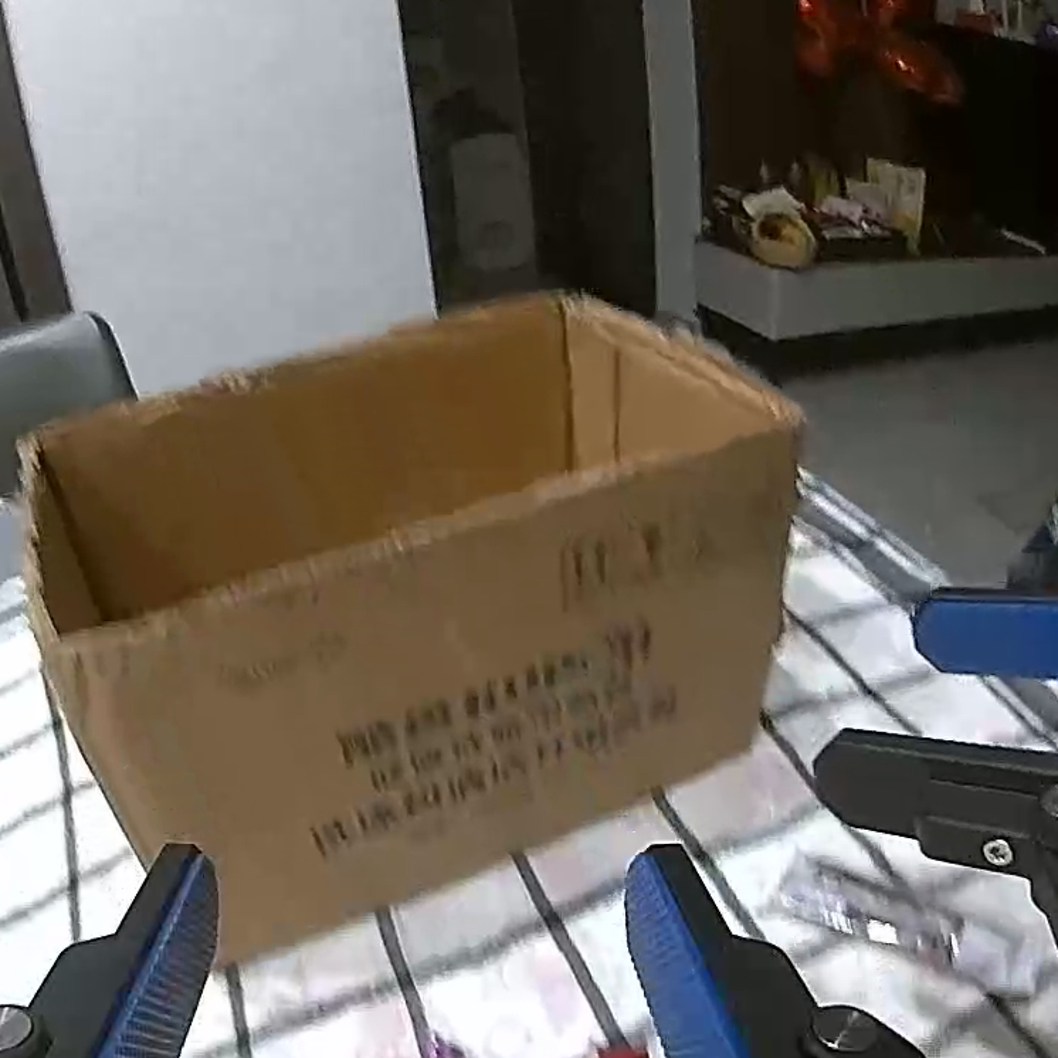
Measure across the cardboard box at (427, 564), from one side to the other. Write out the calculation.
Real span ≈ 20.1 cm
Edges: (369, 342), (504, 853)
Span in the image = √((504 - 369)² + (853 - 342)²) = 529 px
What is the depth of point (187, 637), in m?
0.201
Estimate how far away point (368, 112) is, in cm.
119.5
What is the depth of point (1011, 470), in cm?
181.6
